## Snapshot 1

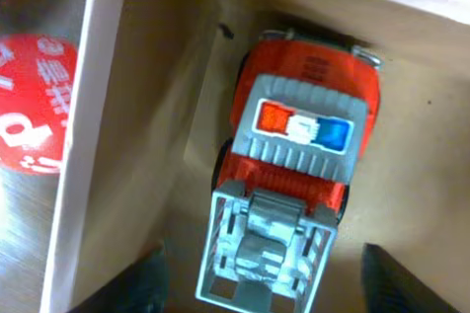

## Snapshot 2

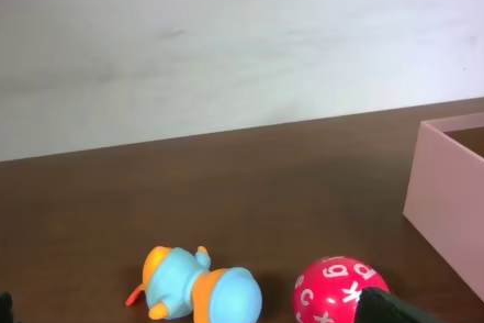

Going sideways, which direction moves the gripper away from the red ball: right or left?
left
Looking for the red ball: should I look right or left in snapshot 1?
left
